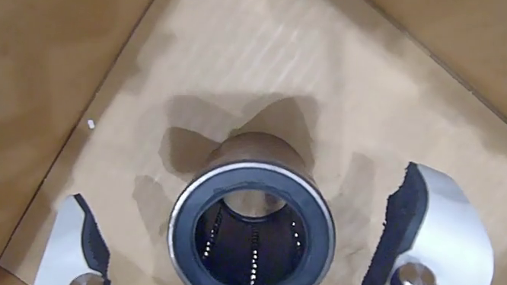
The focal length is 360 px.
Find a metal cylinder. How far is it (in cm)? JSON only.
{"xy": [269, 211], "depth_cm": 17.6}
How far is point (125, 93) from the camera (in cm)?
16.9
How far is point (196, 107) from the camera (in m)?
0.168
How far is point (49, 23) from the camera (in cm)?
10.7
